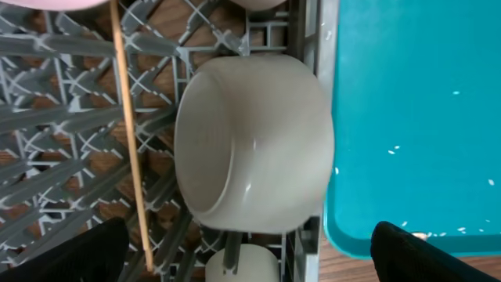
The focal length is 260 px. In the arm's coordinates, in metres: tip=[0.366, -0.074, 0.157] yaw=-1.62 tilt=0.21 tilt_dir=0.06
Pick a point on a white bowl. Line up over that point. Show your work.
White bowl: at (250, 153)
Going straight down, the gripper lands at: (251, 196)
Gap right in the picture ≈ 0.000 m
Gap up in the picture ≈ 0.022 m
Picture right, in the arm's axes = (cos(yaw), sin(yaw)) = (cos(-1.62), sin(-1.62)) = (-0.049, -0.999)
Picture up, in the arm's axes = (-sin(yaw), cos(yaw)) = (0.999, -0.049)
Move = gap right × picture right + gap up × picture up = 0.000 × (-0.049, -0.999) + 0.022 × (0.999, -0.049) = (0.022, -0.001) m
New position = tip + move = (0.366, -0.074) + (0.022, -0.001) = (0.388, -0.075) m
Distance to move = √(0.022² + (-0.001)²) = 0.022 m
Lined up already (within 0.02 m)? 0.022 ≥ 0.02, so no
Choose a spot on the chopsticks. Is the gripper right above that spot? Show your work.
Chopsticks: at (131, 141)
Going straight down, the gripper lands at: (251, 196)
Gap right in the picture ≈ -0.108 m
Gap up in the picture ≈ 0.001 m
Picture right, in the arm's axes = (cos(yaw), sin(yaw)) = (cos(-1.62), sin(-1.62)) = (-0.049, -0.999)
Picture up, in the arm's axes = (-sin(yaw), cos(yaw)) = (0.999, -0.049)
Move = gap right × picture right + gap up × picture up = -0.108 × (-0.049, -0.999) + 0.001 × (0.999, -0.049) = (0.006, 0.108) m
New position = tip + move = (0.366, -0.074) + (0.006, 0.108) = (0.372, 0.034) m
Distance to move = √(0.006² + 0.108²) = 0.108 m
Lined up (within 0.02 m)? 0.108 ≥ 0.02, so no
